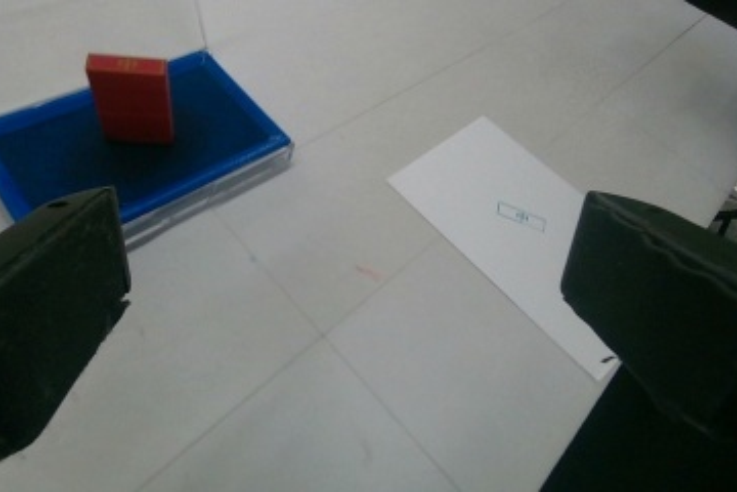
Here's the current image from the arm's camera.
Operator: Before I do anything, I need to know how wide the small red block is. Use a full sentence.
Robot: The physical width of the small red block comes out to 1.3 in.
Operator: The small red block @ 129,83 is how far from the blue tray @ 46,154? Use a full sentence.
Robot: The direct distance between the blue tray @ 46,154 and the small red block @ 129,83 works out to 2.2 in.
